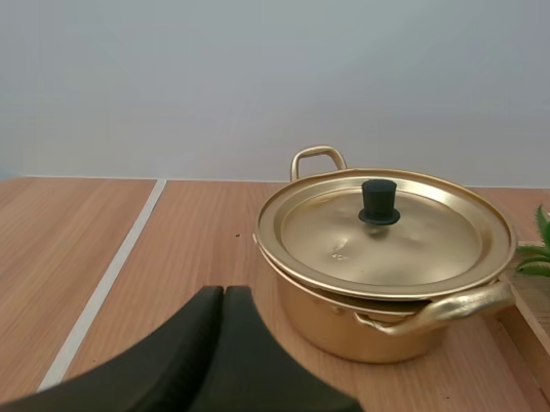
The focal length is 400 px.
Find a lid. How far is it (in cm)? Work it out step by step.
Pixel: (403, 236)
Endpoints: (267, 202), (503, 269)
Apparent size = sqrt((503 - 267)^2 + (269 - 202)^2) = 245 px
Actual size ≈ 16.6 cm
Depth = focal length * actual size / apparent size = 400 * 16.6 / 245 = 27.1 cm
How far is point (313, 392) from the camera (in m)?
0.063
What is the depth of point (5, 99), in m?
0.456
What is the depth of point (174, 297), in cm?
32.4
